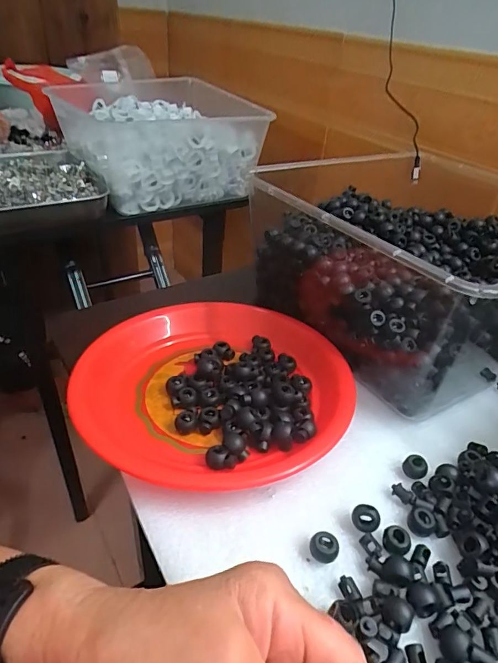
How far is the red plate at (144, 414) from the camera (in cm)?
37.6
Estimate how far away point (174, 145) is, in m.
0.715
